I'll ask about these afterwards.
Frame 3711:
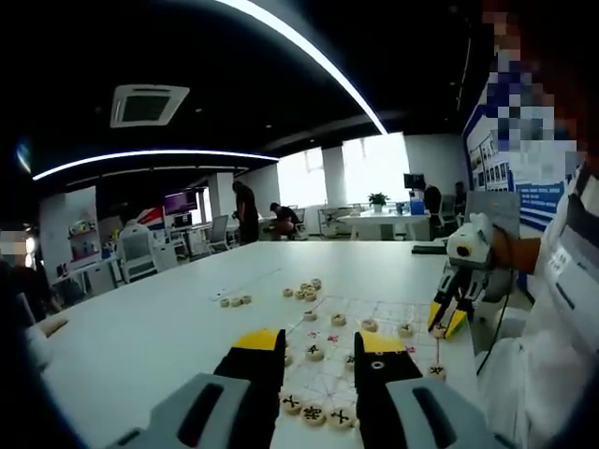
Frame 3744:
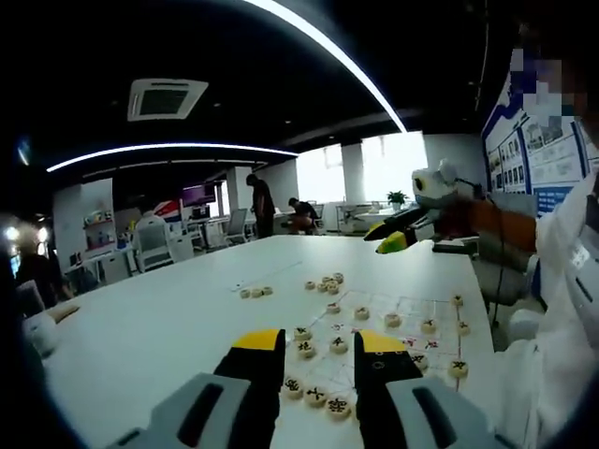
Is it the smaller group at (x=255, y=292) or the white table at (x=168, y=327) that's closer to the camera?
The white table

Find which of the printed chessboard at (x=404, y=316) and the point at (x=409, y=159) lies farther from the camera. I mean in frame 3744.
The point at (x=409, y=159)

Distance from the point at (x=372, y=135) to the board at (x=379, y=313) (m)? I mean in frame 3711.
4.95 m

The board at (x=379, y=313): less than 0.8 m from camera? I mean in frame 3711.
Yes

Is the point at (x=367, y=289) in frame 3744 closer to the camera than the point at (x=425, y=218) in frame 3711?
Yes

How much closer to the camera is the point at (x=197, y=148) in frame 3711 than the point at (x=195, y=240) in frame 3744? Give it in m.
0.94 m

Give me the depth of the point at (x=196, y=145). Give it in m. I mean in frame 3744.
3.26 m

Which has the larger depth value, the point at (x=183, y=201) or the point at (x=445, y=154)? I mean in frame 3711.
The point at (x=445, y=154)

